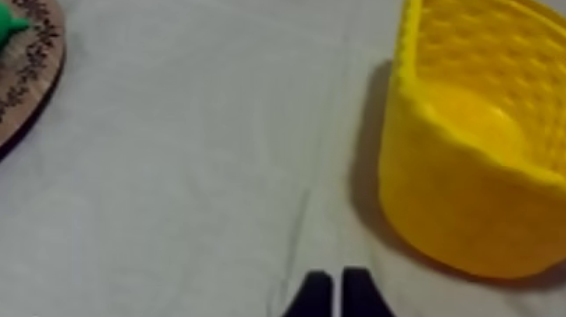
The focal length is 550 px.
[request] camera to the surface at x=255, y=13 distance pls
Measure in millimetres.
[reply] around 481 millimetres
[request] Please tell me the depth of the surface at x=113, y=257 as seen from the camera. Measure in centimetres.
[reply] around 28.7 centimetres
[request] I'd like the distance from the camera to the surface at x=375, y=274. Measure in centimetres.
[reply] around 31.1 centimetres
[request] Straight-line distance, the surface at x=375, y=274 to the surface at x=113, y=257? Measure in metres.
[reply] around 0.150 metres
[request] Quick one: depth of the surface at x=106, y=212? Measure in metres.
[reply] around 0.306 metres
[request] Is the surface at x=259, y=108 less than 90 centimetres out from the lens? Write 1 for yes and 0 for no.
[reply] 1
